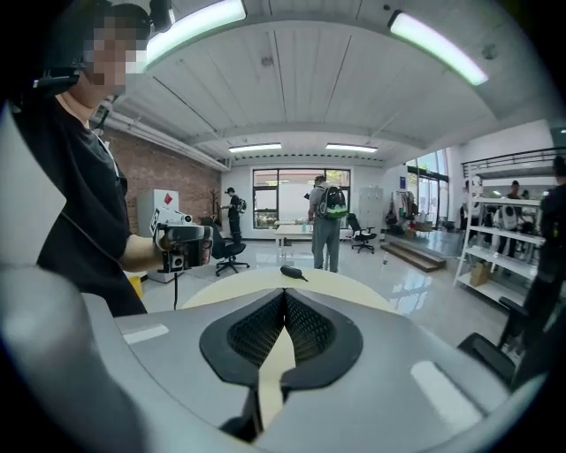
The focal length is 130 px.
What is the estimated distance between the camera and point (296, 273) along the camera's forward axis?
32.53 inches

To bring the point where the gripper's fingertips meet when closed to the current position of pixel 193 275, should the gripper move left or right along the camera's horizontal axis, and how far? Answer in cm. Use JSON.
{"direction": "left", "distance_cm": 165.5}

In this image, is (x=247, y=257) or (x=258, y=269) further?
(x=247, y=257)

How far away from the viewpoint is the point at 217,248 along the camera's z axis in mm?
2112

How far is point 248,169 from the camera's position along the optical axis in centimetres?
450.9

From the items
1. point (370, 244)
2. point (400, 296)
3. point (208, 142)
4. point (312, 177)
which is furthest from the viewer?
point (312, 177)

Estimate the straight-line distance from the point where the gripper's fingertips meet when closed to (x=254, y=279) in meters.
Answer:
0.796

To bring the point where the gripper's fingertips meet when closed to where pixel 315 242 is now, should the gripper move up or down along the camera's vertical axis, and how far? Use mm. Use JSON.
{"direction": "down", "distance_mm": 255}

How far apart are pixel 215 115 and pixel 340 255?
404.1 cm

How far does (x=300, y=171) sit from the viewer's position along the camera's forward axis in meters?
4.618

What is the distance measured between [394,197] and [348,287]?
191.66 inches

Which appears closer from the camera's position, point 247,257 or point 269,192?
point 247,257

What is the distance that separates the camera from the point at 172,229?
0.673 ft

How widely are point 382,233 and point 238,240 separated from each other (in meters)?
4.830

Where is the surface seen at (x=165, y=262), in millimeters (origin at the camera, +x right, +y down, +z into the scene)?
(-239, 80, 210)

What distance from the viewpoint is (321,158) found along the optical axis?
416.5cm

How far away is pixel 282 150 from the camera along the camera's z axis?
379.4 centimetres

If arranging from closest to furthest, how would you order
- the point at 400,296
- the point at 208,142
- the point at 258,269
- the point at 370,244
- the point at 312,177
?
the point at 258,269 < the point at 400,296 < the point at 208,142 < the point at 370,244 < the point at 312,177

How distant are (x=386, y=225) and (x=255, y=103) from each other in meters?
5.244

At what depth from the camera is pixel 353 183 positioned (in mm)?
4280

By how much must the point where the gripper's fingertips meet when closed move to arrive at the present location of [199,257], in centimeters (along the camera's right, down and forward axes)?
(-16.8, 1.8, 13.7)

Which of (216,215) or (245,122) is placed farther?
(216,215)

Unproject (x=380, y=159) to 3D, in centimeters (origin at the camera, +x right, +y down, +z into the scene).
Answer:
(341.3, -222.6, 387.8)

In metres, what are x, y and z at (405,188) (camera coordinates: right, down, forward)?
(4.528, -1.254, 3.905)

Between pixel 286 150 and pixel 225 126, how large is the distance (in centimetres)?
199.9

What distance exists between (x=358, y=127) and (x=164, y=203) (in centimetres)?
384.5

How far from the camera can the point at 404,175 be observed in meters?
3.901
